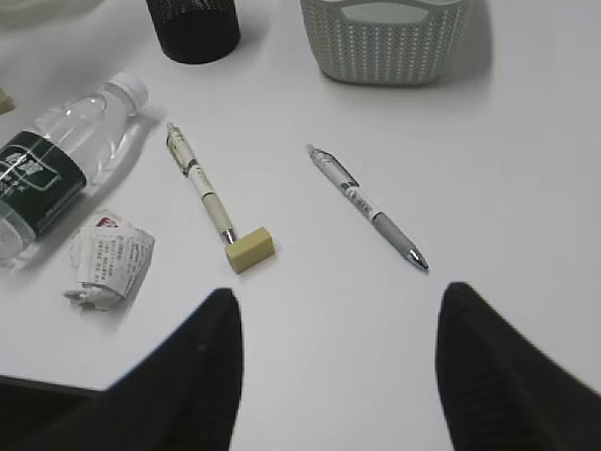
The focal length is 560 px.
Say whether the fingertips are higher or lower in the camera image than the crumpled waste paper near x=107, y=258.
lower

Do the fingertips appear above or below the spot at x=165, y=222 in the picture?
below

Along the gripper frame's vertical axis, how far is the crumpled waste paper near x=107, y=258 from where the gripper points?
10.5 centimetres down

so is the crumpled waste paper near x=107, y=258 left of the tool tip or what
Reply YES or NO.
YES

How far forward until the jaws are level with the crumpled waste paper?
22.5 centimetres

